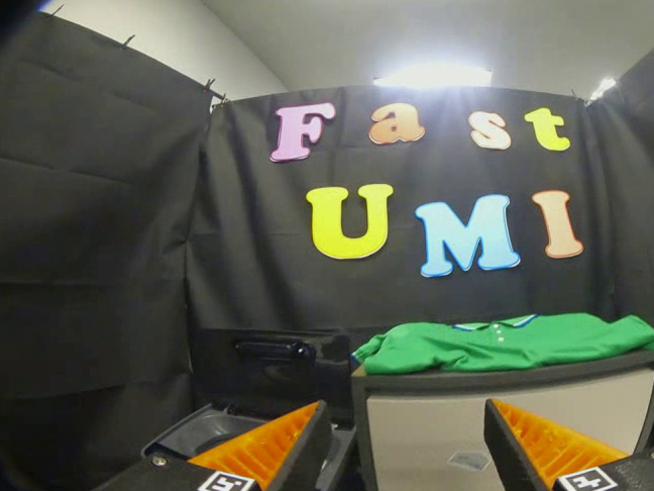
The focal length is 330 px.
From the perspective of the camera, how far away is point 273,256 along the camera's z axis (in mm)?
1182

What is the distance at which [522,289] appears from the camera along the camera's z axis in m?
0.966

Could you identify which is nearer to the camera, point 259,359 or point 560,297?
point 259,359

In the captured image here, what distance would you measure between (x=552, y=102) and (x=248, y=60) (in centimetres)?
220.7

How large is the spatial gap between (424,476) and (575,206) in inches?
46.40

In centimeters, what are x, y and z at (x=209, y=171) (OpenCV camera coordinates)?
(-48.5, -33.7, 124.4)

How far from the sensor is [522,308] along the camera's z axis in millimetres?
951

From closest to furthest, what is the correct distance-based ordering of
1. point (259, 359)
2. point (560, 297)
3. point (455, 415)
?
point (455, 415) → point (259, 359) → point (560, 297)

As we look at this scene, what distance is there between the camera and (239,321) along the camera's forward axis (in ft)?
3.687

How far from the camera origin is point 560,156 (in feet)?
3.422

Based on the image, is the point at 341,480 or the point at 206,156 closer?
the point at 341,480

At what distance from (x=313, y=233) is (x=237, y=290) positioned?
35.8cm

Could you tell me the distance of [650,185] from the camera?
72.3 cm

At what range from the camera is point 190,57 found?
5.102 ft

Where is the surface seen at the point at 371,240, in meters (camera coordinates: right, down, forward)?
(0.158, -0.019, 1.170)

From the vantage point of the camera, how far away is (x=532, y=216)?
39.87 inches

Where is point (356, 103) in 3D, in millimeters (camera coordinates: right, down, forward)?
(93, -713, 1330)

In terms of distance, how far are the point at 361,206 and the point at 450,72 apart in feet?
7.471

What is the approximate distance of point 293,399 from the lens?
2.044 ft

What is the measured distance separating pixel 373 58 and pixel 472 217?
2233 mm

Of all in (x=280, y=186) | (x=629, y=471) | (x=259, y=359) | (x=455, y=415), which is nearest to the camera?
(x=629, y=471)

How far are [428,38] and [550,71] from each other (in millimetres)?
1184

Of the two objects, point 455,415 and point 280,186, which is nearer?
point 455,415
